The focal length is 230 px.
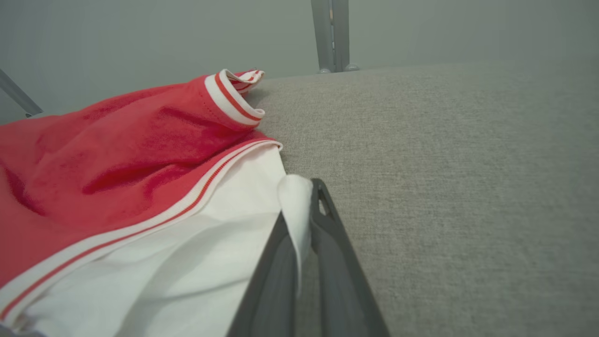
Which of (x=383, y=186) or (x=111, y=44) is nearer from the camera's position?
(x=383, y=186)

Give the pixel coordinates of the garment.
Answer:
[295,206]

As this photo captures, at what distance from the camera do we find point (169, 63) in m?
0.59

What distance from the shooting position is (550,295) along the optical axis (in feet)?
0.28

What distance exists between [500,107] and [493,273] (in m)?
0.13

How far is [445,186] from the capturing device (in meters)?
0.13

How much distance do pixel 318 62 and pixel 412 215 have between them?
514mm

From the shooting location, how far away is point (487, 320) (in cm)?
8.4

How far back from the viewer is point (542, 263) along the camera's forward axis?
93 mm

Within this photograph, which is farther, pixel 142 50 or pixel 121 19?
pixel 142 50

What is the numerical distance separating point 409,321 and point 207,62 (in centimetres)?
64.8

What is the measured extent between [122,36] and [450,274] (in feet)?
2.52

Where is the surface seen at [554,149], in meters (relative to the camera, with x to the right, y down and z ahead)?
(0.154, -0.011, 0.133)

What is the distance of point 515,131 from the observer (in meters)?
0.15

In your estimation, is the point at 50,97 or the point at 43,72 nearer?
the point at 43,72

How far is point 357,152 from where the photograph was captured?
15.5 cm

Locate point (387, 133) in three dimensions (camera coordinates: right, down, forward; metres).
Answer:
(0.063, -0.024, 0.164)

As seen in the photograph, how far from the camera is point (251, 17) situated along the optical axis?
0.49 metres
